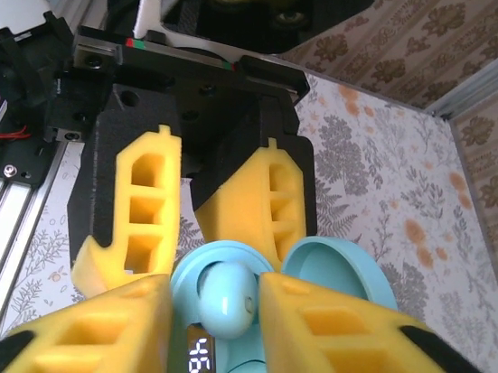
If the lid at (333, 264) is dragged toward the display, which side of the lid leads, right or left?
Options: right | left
left
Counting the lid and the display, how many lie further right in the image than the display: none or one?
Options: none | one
one
